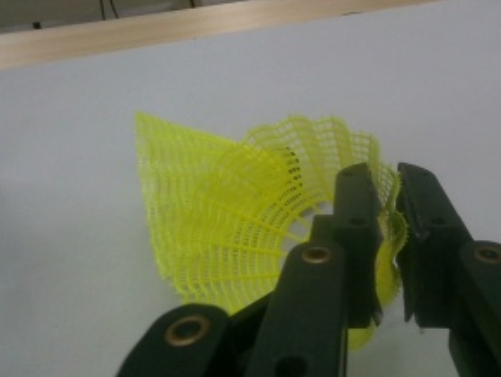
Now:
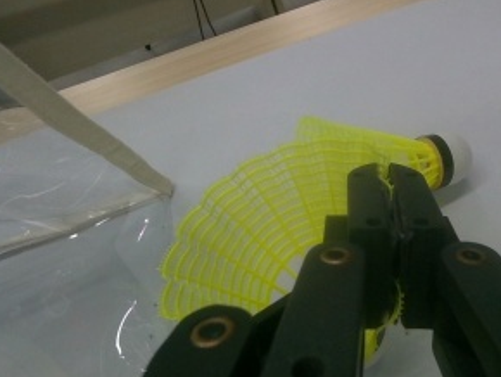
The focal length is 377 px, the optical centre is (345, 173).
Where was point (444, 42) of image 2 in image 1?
[327, 62]
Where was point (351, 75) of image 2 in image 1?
[228, 82]
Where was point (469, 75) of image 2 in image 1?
[343, 96]
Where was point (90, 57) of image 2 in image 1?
out of view
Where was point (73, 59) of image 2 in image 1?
out of view
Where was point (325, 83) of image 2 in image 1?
[199, 87]
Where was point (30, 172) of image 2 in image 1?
out of view
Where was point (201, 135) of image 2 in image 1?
[42, 126]
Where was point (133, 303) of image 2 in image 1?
out of view
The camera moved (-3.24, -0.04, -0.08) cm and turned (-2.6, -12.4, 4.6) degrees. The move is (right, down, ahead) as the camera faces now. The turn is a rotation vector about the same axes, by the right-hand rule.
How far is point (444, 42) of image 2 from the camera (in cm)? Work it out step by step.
Match in image 1: (327, 62)
Lens distortion: small
Corrected for the turn = (327, 62) rotated by (2.6, 12.4, -4.6) degrees = (400, 40)
Parallax in x = 400 - 444 = -44 px
Pixels from centre = 400 - 345 = 55 px
Depth = (focal length · move right - pixels from centre · move ahead) / parallax = (377 · (-3.24) - 55 · (-0.08)) / (-44) = (-1221.48 - (-4.4)) / (-44) = -1217.08 / (-44) = 27.7 cm
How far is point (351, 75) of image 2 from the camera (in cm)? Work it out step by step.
Match in image 1: (228, 82)
Lens distortion: small
Corrected for the turn = (228, 82) rotated by (2.6, 12.4, -4.6) degrees = (305, 74)
Parallax in x = 305 - 351 = -46 px
Pixels from centre = 305 - 345 = -40 px
Depth = (focal length · move right - pixels from centre · move ahead) / parallax = (377 · (-3.24) - (-40) · (-0.08)) / (-46) = (-1221.48 - 3.2) / (-46) = -1224.68 / (-46) = 26.6 cm
